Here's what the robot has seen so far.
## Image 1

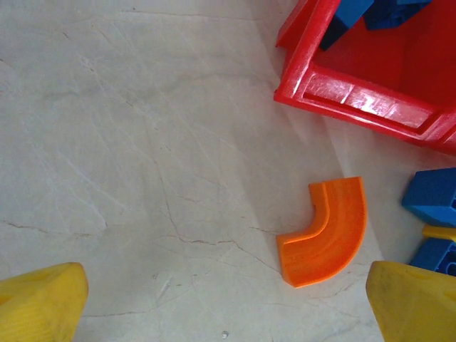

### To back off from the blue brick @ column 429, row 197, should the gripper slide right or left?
Left

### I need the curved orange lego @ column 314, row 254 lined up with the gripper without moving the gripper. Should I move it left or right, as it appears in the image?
Left

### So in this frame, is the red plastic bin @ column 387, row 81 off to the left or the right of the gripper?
Right

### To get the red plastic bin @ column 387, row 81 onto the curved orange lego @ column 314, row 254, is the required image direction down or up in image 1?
Down

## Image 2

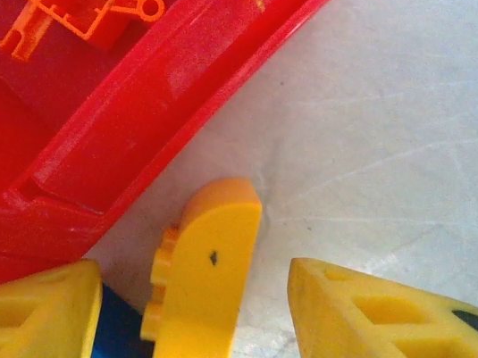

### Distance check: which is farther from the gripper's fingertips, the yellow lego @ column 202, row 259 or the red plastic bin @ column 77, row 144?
The red plastic bin

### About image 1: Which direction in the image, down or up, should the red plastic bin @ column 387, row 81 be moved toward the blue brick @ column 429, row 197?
Down

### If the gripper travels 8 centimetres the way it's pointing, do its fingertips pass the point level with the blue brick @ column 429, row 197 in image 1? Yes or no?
No

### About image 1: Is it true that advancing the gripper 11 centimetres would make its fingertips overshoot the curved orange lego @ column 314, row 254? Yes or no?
Yes

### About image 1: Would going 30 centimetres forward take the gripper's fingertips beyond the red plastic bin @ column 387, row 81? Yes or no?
Yes

